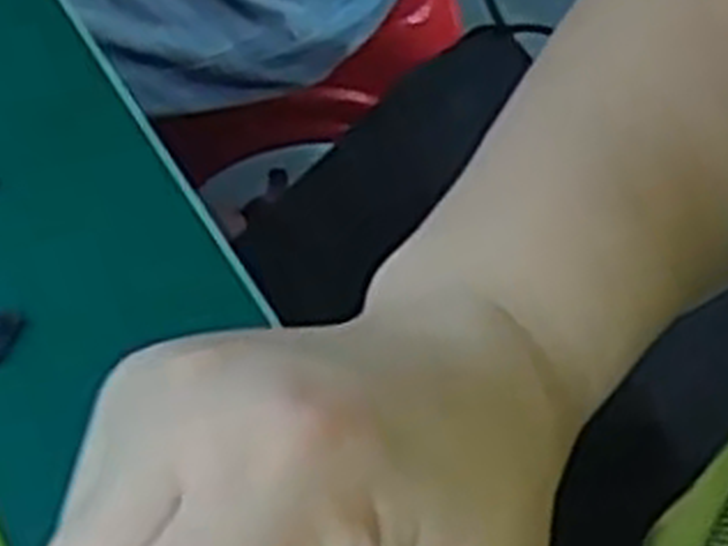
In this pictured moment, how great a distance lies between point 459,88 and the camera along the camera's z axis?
72.6 cm

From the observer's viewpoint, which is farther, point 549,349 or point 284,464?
point 549,349

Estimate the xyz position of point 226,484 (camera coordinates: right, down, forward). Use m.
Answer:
(-0.022, 0.034, 0.213)

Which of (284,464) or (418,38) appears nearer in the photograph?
(284,464)

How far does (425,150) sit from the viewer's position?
726 mm

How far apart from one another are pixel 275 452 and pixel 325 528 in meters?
0.015

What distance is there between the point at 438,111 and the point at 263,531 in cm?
53.4

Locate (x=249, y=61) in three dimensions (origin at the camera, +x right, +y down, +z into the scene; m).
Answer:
(-0.066, -0.123, 0.746)

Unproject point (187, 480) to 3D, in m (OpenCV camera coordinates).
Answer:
(-0.029, 0.035, 0.218)

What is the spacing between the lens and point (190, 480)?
0.715ft

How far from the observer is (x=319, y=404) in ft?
0.717

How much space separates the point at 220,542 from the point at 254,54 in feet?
1.850

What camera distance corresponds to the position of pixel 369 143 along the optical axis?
0.725m

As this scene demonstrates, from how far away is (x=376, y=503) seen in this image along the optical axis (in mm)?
218

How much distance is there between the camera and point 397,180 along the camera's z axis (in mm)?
725

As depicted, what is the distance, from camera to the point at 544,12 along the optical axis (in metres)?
1.582

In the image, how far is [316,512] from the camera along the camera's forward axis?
0.213 metres

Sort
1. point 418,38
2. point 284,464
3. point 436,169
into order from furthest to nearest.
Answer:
point 418,38 > point 436,169 > point 284,464

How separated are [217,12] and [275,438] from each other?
554mm

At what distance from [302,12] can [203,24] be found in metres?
0.059

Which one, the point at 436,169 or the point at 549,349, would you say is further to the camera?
the point at 436,169

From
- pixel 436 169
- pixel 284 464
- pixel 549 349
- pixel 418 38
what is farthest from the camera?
pixel 418 38
